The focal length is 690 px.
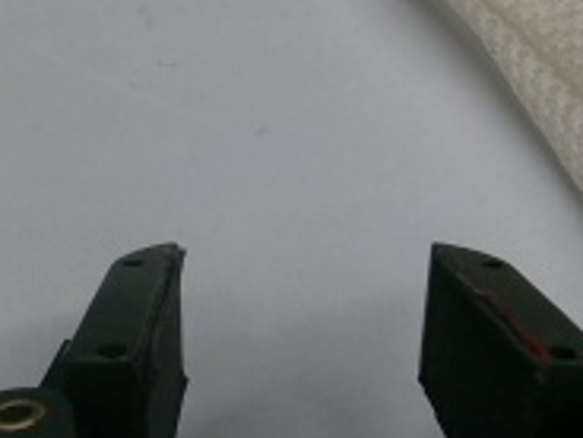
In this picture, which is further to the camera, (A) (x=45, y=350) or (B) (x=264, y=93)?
(B) (x=264, y=93)

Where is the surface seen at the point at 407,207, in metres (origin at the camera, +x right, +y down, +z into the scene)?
(0.025, -0.002, 0.152)

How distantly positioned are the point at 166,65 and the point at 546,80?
0.093 m

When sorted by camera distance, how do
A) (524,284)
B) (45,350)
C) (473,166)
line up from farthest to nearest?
(473,166)
(45,350)
(524,284)

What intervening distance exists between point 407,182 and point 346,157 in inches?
0.58

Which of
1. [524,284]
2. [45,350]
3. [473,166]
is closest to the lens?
[524,284]

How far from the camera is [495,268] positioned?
0.312 ft

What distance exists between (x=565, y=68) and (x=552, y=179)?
0.098 feet

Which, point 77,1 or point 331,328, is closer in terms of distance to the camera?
point 331,328

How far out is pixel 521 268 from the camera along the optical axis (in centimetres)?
14.5

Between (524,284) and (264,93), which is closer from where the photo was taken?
(524,284)

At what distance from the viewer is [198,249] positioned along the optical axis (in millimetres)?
139

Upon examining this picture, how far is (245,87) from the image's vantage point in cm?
17.1

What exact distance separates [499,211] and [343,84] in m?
0.050

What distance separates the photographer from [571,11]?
177 millimetres

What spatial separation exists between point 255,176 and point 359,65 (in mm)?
48

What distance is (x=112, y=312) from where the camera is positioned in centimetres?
8.0

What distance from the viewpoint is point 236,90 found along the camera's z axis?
17.0cm

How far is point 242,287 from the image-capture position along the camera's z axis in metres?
0.134

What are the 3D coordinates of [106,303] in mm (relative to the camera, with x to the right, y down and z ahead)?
(-23, 10, 82)

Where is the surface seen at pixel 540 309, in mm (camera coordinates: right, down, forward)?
(30, 11, 84)

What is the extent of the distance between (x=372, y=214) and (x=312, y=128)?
2.8 centimetres

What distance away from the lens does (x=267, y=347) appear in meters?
0.126
